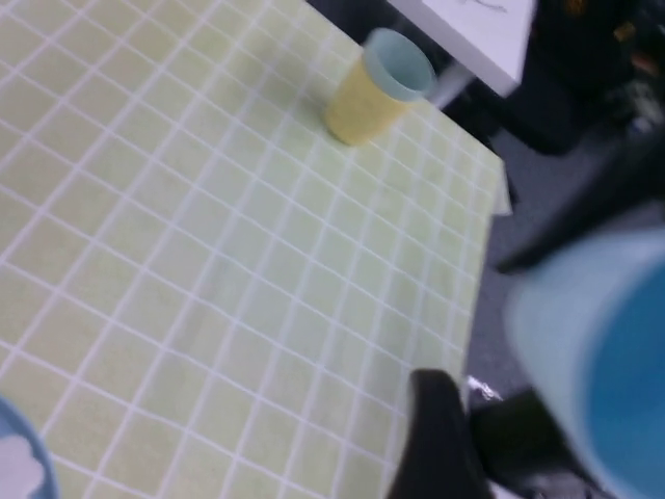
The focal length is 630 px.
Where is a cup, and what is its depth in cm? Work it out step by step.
Location: (391, 77)
Edges: (349, 144), (412, 41)
Span in pixels = sqrt((412 - 349)**2 + (144 - 41)**2) = 121 px
Real span ~ 12.7 cm
Distance from the camera = focal length * real span / span in pixels = 630 * 12.7 / 121 = 66.1 cm
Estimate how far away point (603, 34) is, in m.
2.041
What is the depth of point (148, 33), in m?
0.633
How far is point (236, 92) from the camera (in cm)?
65.8
